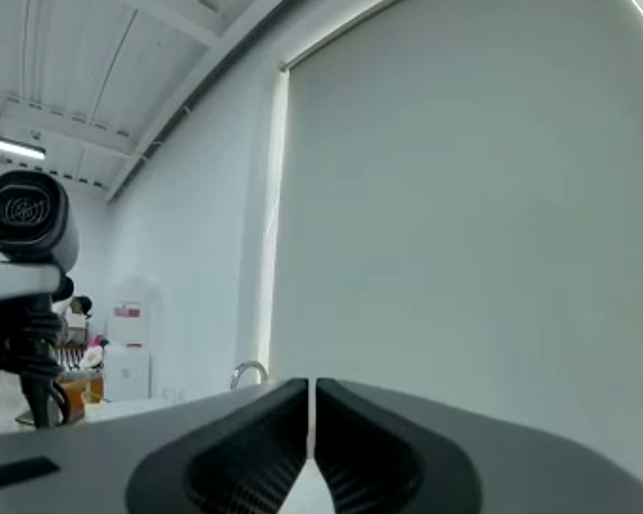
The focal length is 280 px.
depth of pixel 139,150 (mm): 2503
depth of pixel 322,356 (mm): 1041
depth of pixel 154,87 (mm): 1919
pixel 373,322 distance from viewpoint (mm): 928
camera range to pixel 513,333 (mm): 659
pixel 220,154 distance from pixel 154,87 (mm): 1242
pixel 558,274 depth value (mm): 604
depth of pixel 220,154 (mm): 1486
